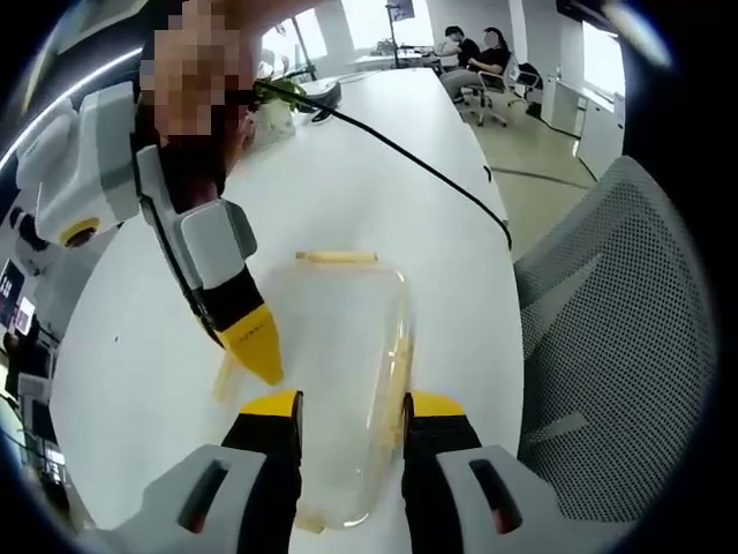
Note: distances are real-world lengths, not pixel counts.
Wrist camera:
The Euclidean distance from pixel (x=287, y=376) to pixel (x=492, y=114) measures 118 inches.
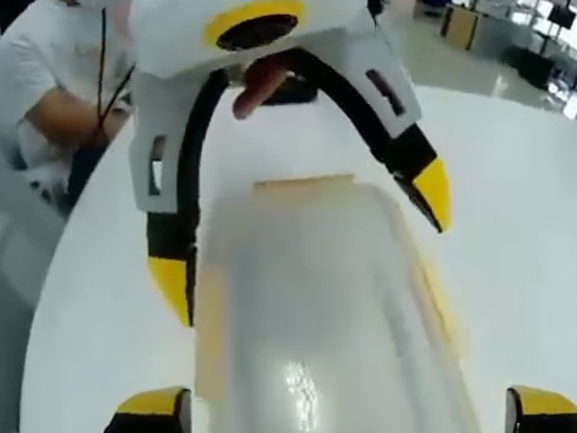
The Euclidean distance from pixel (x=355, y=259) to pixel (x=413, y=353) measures 3 inches.
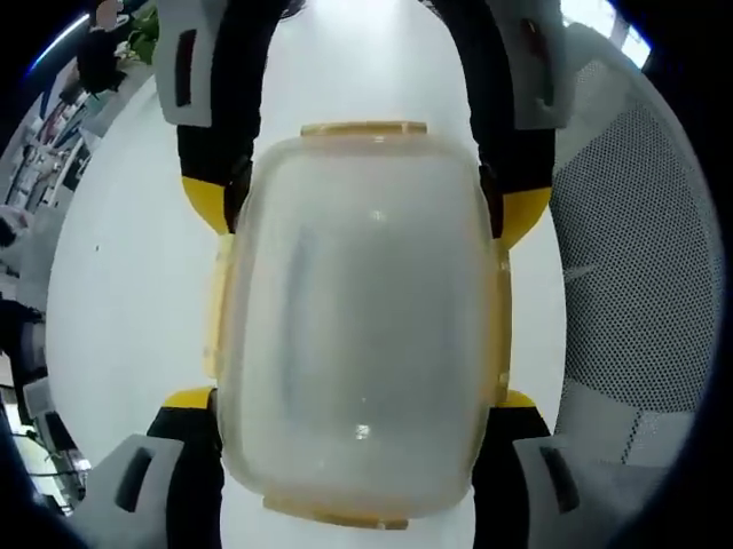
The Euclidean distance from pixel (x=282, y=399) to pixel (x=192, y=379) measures 4 inches.
